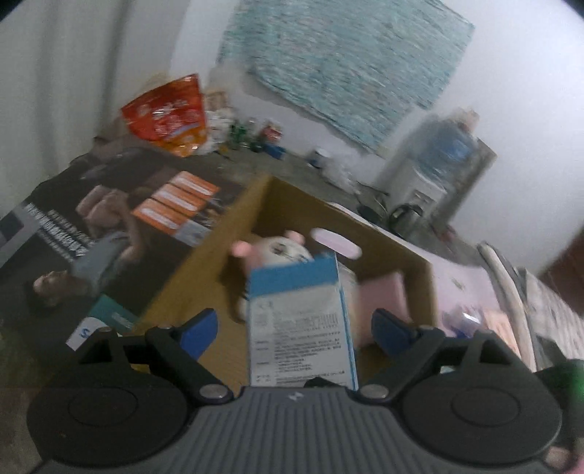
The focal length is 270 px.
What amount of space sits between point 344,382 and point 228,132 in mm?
1610

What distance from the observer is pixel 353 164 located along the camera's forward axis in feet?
5.827

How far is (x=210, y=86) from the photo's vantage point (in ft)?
4.789

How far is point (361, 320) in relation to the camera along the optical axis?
14.25 inches

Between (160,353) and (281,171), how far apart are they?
154.6cm

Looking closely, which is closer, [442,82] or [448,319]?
[448,319]

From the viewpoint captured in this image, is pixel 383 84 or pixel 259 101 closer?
pixel 383 84

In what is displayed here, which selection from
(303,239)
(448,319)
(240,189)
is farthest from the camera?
(240,189)

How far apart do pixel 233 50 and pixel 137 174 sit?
133.8 cm

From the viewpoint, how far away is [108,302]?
0.308 meters

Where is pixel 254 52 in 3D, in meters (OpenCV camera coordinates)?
(-0.250, -1.166, 1.322)

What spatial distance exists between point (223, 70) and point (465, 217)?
202.7 cm

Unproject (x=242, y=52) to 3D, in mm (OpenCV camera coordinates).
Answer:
(-331, -1184, 1328)

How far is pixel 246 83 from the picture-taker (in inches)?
57.88

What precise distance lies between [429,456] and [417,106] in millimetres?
1830

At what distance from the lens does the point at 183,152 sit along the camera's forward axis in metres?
1.218

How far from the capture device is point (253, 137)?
1628 millimetres

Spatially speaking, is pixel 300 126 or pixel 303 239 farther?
pixel 300 126

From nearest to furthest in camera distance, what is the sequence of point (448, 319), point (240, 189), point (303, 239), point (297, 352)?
point (297, 352) < point (303, 239) < point (448, 319) < point (240, 189)

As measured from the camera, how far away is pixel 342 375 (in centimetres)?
14.7

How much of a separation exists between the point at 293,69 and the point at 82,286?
1.579 m

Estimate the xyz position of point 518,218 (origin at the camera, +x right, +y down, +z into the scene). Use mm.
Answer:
(1896, -228, 1729)

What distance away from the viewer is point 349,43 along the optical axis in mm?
1237
